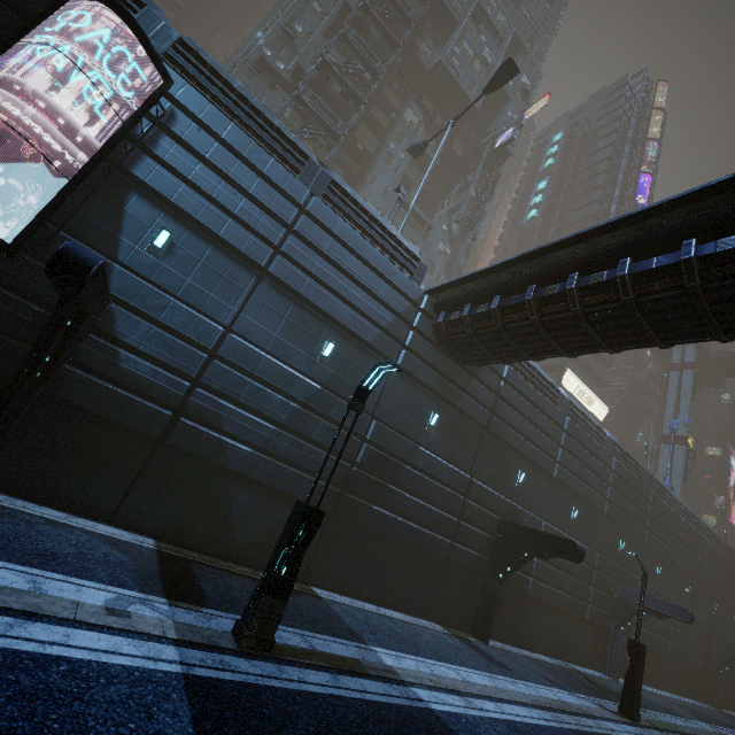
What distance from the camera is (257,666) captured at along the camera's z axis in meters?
5.94

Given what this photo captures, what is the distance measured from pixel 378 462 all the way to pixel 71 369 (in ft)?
31.7

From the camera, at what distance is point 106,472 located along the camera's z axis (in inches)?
371

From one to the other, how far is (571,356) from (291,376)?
9.65m

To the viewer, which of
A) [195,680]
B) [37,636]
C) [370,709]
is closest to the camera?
[37,636]

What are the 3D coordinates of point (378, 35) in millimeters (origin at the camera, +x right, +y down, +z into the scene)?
(968, -29487, 32594)

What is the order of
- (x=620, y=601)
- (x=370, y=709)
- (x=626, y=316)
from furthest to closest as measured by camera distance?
(x=620, y=601)
(x=626, y=316)
(x=370, y=709)

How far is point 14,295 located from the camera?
28.3 feet

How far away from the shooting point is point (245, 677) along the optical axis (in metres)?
5.51

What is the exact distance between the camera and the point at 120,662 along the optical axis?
464 cm

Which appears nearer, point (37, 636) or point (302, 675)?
point (37, 636)

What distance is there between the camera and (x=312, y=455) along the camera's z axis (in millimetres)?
12352

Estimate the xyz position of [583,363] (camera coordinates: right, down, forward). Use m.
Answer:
(27.13, -0.50, 46.06)

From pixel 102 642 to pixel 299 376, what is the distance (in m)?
8.25

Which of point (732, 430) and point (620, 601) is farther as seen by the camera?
point (732, 430)

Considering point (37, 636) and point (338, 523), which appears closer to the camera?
point (37, 636)

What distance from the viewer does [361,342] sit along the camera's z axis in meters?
14.0

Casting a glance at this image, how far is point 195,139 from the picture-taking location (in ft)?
36.4

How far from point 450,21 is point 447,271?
81.6 feet

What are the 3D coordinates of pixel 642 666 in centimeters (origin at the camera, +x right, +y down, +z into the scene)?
(1032, 1123, 1379)

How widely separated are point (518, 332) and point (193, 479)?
11345mm

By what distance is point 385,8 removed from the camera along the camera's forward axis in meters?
31.9

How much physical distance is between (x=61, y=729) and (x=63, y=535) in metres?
5.37
